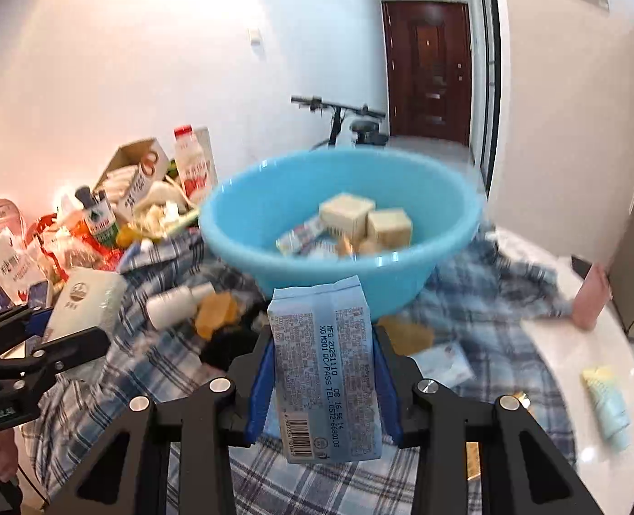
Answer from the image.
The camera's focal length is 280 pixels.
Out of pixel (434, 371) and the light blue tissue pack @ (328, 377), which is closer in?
light blue tissue pack @ (328, 377)
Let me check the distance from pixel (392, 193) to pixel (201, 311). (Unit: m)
0.301
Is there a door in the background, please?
Yes, there is.
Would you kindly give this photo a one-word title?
Clutter
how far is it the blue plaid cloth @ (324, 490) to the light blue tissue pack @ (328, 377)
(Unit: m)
0.143
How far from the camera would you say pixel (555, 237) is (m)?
1.167
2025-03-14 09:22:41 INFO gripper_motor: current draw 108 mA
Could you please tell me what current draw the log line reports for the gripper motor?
The log line reports a current draw of 108 mA.
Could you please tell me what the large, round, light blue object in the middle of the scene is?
It is a plastic basin.
